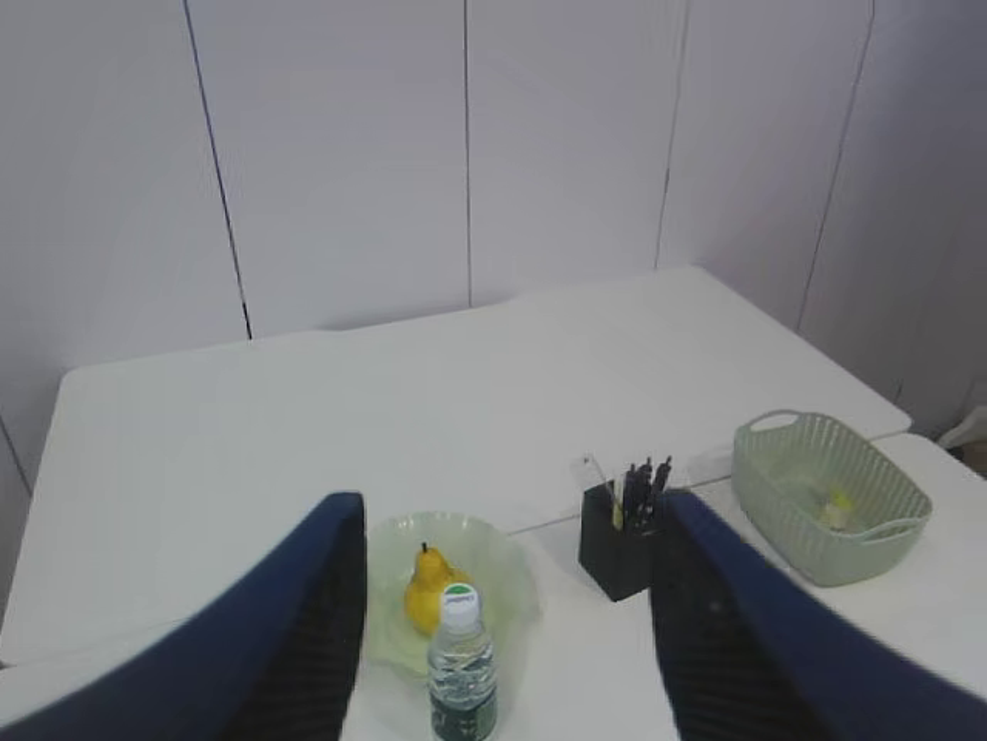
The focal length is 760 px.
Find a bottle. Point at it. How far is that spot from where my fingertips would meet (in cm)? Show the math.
Where the fingertips would meet: pixel (509, 544), depth ≈ 12.0 cm
Bottle: pixel (460, 649), depth ≈ 62.2 cm
Ahead = object depth − fingertip depth = 62.2 − 12.0 = 50.2 cm
Right of the fingertips ≈ -3.0 cm
Down from the fingertips ≈ 21.6 cm
Distance = √(ahead² + right² + down²) = √(50.2² + (-3.0)² + 21.6²) = 54.7 cm
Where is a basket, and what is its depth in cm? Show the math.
Position in the image: (799, 459)
Opposite edges: (770, 543), (869, 443)
Span in the image = √((869 − 770)² + (543 − 443)²) = 141 px
True span ≈ 17.7 cm
Distance = focal length × true span / span in the image = 760 × 17.7 / 141 = 95.4 cm
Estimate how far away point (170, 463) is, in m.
1.05
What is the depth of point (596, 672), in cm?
75.8
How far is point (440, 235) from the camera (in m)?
1.34
